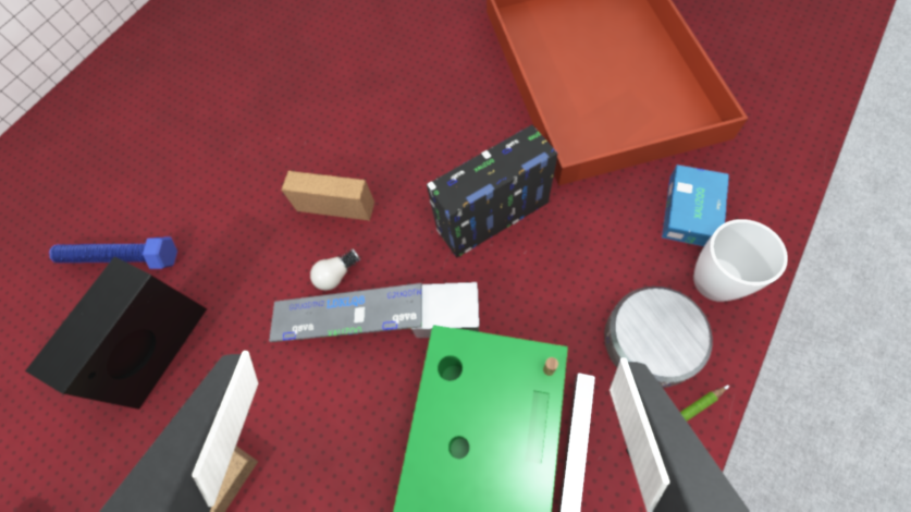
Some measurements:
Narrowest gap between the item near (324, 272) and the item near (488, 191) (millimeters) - 84mm
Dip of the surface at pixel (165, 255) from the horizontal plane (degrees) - 90°
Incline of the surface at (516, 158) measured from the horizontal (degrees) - 0°
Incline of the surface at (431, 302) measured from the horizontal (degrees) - 0°
